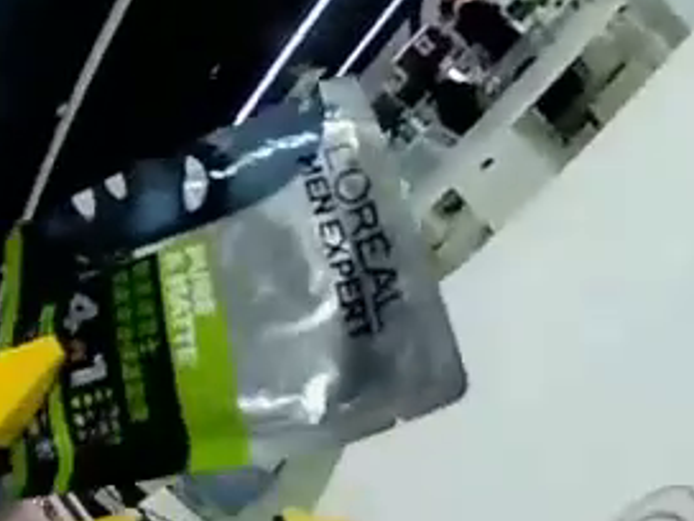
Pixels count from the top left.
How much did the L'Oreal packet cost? The photo doesn't show what the packet cost.
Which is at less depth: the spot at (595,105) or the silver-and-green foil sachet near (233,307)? The silver-and-green foil sachet near (233,307).
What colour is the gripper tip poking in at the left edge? Yellow
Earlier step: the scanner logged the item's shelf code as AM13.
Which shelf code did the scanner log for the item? AM13
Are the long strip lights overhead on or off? They're on
